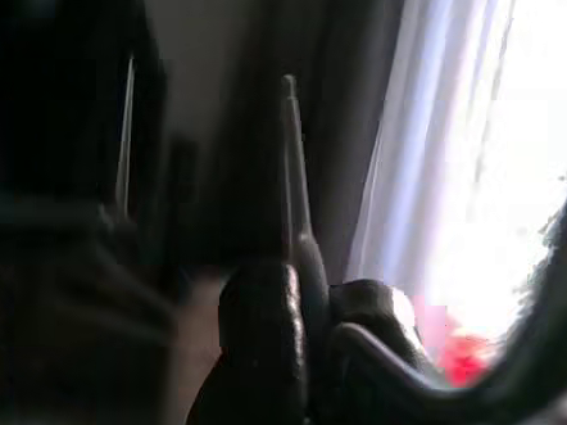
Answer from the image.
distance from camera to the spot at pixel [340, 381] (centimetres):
7.5
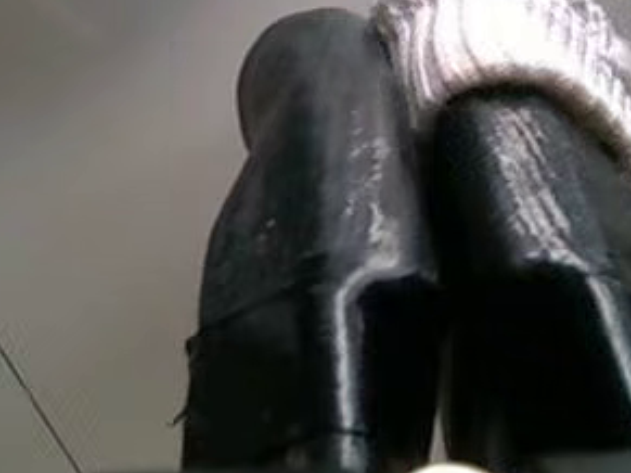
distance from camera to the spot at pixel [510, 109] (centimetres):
6.7
